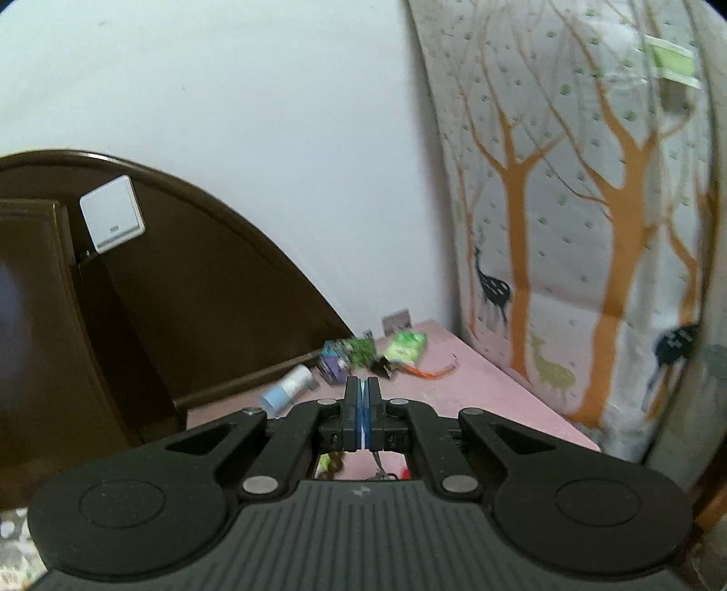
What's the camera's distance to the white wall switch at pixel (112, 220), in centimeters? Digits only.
35.1
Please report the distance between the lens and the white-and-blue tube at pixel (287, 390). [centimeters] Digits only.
46.6
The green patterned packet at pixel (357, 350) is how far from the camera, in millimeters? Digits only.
509
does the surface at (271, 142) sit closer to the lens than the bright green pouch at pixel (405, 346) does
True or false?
true
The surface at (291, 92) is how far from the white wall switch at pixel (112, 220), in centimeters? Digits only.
30.1
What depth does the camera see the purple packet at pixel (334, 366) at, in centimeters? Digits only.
47.4
